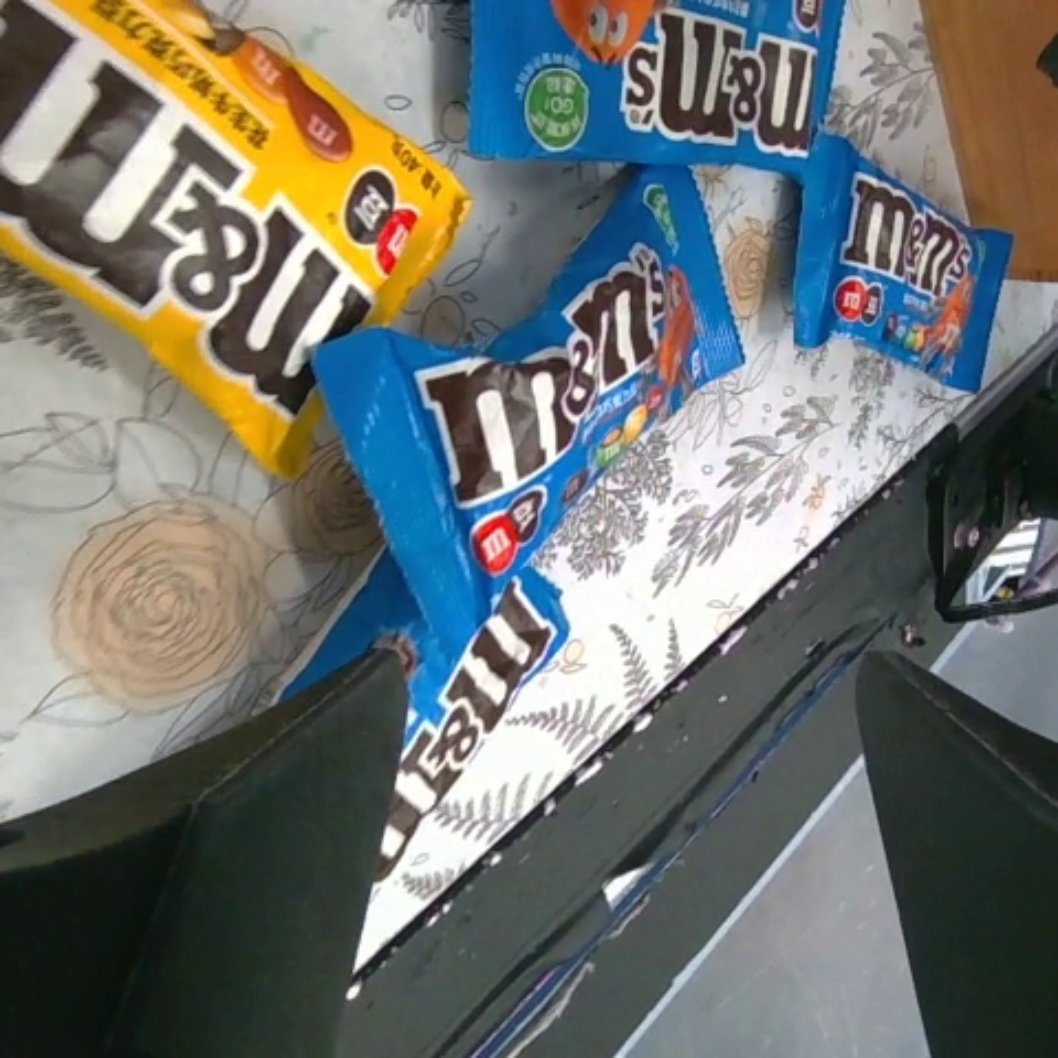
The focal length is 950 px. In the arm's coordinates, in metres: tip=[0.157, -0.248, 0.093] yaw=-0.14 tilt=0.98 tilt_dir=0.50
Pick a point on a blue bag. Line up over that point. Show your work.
Blue bag: pixel (536, 408)
Where the gripper would land: (430, 578)
Offset right in the picture ≈ 0.024 m
Offset up in the picture ≈ 0.029 m
Picture right, in the arm's axes = (cos(yaw), sin(yaw)) = (cos(-0.14), sin(-0.14)) = (0.990, -0.140)
Picture up, in the arm's axes = (-sin(yaw), cos(yaw)) = (0.140, 0.990)
Move = offset right × picture right + offset up × picture up = 0.024 × (0.990, -0.140) + 0.029 × (0.140, 0.990) = (0.028, 0.025) m
Target = tip + move = (0.157, -0.248) + (0.028, 0.025) = (0.185, -0.223) m
Distance to move = √(0.028² + 0.025²) = 0.038 m
Lined up already (within 0.02 m)? 0.038 ≥ 0.02, so no
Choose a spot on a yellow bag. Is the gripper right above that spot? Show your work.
Yellow bag: pixel (106, 166)
Where the gripper would land: (430, 578)
Offset right in the picture ≈ -0.045 m
Offset up in the picture ≈ 0.072 m
Picture right, in the arm's axes = (cos(yaw), sin(yaw)) = (cos(-0.14), sin(-0.14)) = (0.990, -0.140)
Picture up, in the arm's axes = (-sin(yaw), cos(yaw)) = (0.140, 0.990)
Move = offset right × picture right + offset up × picture up = -0.045 × (0.990, -0.140) + 0.072 × (0.140, 0.990) = (-0.034, 0.078) m
Target = tip + move = (0.157, -0.248) + (-0.034, 0.078) = (0.123, -0.170) m
Distance to move = √((-0.034)² + 0.078²) = 0.085 m
Lined up (within 0.02 m)? 0.085 ≥ 0.02, so no
